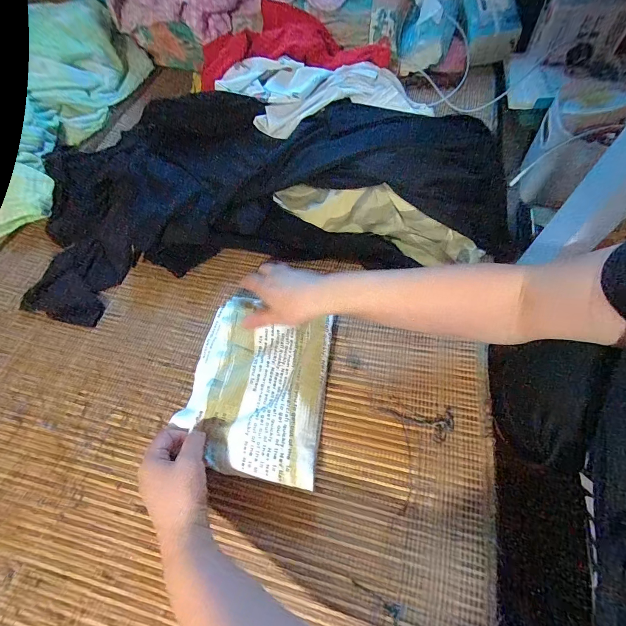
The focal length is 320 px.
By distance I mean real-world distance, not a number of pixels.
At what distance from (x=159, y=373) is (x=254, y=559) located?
0.243 meters

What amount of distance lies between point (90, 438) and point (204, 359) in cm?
16.7

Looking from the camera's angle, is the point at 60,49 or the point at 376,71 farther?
the point at 60,49

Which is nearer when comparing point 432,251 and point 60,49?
point 432,251

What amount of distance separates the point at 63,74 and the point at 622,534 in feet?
3.337

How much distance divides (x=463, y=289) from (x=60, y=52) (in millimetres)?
887

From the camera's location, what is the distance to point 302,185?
0.476m

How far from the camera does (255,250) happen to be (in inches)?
19.78

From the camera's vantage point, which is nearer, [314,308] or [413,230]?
[314,308]

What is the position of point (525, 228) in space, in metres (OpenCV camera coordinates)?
(0.347, -0.137, 0.518)

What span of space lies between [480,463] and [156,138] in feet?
2.189

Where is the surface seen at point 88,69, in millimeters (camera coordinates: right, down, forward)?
(-471, -510, 668)

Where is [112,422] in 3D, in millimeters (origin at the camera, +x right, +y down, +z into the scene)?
(-249, 136, 396)

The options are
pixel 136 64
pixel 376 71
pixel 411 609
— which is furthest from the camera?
pixel 136 64

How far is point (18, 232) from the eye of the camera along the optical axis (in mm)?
524

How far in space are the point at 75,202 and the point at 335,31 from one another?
60.5 centimetres

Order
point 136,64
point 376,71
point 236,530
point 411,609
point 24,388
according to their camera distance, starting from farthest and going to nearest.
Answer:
point 136,64 → point 376,71 → point 24,388 → point 236,530 → point 411,609

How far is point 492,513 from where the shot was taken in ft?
1.021

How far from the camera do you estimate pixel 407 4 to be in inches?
25.22

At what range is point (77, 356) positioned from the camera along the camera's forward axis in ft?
1.424

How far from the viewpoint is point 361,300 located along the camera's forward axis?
1.100ft

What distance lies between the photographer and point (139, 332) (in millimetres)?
456

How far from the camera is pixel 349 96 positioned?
0.504m
